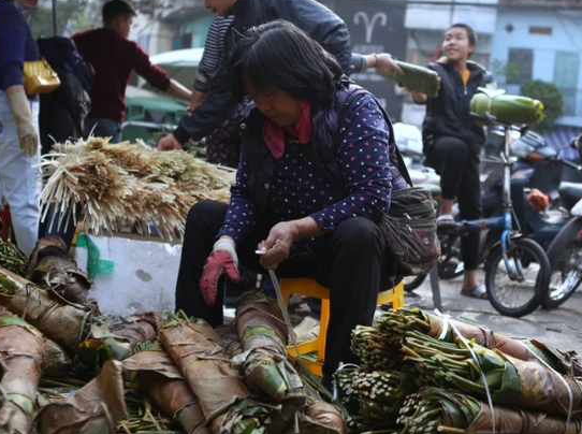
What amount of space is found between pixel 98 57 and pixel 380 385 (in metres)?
4.04

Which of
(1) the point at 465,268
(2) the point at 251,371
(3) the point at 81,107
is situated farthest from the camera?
(1) the point at 465,268

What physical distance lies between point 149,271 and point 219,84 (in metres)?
1.05

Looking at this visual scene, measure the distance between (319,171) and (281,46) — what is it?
488mm

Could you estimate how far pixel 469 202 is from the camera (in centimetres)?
567

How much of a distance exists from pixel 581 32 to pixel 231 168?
26.9m

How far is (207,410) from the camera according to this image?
2015 millimetres

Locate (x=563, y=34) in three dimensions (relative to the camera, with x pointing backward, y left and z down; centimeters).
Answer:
(-2802, -1043, -698)

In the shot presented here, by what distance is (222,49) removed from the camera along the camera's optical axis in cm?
407

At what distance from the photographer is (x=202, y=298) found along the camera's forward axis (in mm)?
2793

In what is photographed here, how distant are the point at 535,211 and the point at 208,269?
522cm

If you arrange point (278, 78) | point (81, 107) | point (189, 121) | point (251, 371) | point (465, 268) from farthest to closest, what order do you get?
1. point (465, 268)
2. point (81, 107)
3. point (189, 121)
4. point (278, 78)
5. point (251, 371)

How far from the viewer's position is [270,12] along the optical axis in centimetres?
380

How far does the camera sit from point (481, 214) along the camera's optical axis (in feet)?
18.8

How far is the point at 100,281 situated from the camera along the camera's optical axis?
3.60 m

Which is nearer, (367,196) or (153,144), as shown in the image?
(367,196)

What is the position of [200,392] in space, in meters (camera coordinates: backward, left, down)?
(-2.09, 0.27, 0.51)

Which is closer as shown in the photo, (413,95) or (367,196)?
(367,196)

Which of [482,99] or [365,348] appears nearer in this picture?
[365,348]

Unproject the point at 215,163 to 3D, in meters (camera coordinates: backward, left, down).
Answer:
(-4.24, 0.45, -0.31)

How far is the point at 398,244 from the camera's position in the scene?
8.79ft

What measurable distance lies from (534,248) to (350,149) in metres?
3.01

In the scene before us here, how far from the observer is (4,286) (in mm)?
2808
